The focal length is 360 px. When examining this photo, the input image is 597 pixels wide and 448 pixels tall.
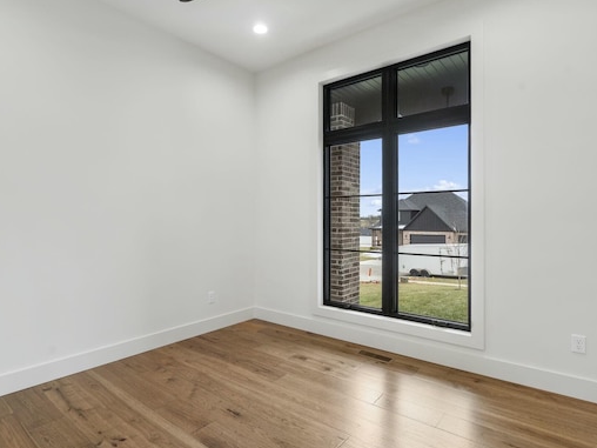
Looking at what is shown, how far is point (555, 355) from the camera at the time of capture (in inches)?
98.5

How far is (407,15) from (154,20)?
2292 millimetres

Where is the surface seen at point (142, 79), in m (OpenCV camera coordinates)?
(-1.44, -1.34, 3.26)

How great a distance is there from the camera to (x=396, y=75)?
3367mm

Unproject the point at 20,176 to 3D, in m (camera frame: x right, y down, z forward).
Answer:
(-2.00, -0.34, 2.54)

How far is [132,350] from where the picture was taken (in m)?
3.18

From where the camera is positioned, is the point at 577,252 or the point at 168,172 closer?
the point at 577,252

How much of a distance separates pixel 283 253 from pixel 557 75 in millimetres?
2903

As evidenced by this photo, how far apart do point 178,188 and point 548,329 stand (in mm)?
3312

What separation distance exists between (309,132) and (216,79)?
3.93 feet

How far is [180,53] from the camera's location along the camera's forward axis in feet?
11.7

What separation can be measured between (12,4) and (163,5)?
1.07 meters

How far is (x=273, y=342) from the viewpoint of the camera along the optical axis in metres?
3.54

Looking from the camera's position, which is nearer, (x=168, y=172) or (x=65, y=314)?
(x=65, y=314)

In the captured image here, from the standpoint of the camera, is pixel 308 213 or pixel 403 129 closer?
pixel 403 129

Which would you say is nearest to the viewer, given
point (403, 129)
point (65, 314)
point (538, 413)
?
point (538, 413)

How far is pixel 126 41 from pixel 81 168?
1.23 meters

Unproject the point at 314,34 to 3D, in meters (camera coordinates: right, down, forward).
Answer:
(0.16, -1.88, 3.51)

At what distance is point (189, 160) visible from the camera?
3.66 metres

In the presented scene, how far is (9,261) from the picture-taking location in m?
2.50

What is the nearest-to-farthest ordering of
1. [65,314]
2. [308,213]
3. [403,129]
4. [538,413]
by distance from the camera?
[538,413], [65,314], [403,129], [308,213]

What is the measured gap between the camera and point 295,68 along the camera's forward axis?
157 inches

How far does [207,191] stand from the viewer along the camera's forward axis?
3842 millimetres
